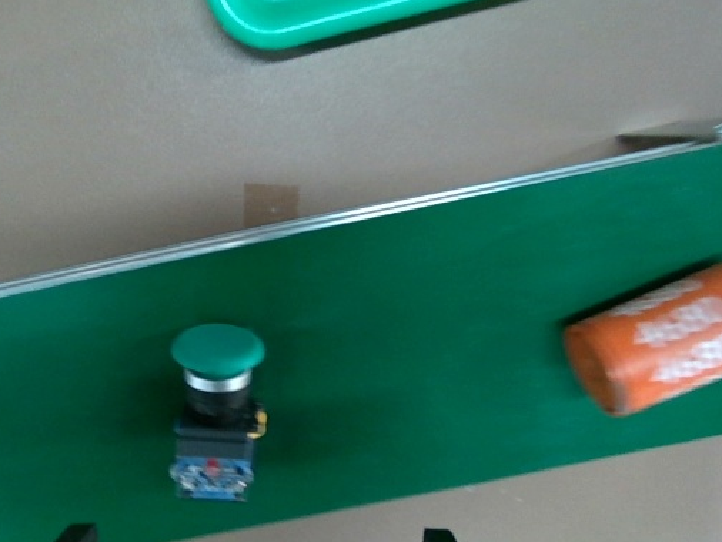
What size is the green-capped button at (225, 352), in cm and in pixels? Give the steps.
True size ≈ 4.0 cm
Endpoints: (171, 352), (264, 352)
Size in pixels = 264 − 171 = 93 px
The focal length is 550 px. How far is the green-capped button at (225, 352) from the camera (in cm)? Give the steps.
Distance from the camera = focal length × true size ÷ size in pixels = 550 × 4.0 ÷ 93 = 23.7 cm
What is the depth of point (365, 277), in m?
0.242
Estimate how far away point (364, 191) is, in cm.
29.6
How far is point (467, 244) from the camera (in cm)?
23.9
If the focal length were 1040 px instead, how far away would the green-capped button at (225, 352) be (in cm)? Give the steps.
Distance from the camera = focal length × true size ÷ size in pixels = 1040 × 4.0 ÷ 93 = 44.7 cm
